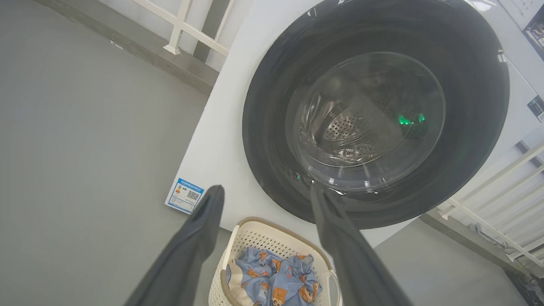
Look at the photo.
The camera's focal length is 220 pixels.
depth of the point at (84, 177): 54.0 cm
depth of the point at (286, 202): 50.6 cm
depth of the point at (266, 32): 35.0 cm
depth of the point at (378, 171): 50.9 cm
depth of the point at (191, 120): 95.2 cm
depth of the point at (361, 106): 44.2 cm
